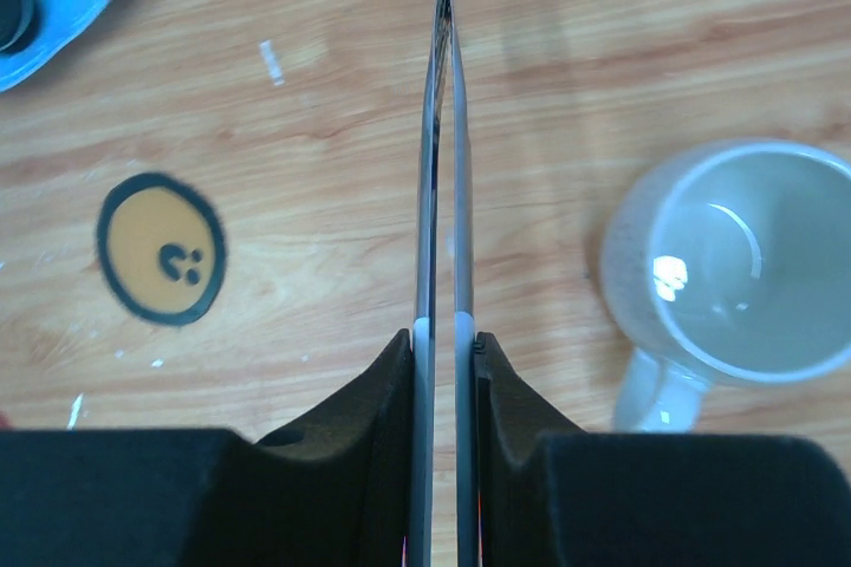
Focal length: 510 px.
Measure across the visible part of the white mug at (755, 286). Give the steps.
Real size ≈ 8.0 cm
Opposite edges: (743, 140), (764, 384)
Apparent size = √((764 − 743)² + (384 − 140)²) = 245 px
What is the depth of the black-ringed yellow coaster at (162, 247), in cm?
29.8
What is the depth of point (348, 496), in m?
0.053
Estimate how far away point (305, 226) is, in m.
0.280
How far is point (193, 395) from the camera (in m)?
0.295
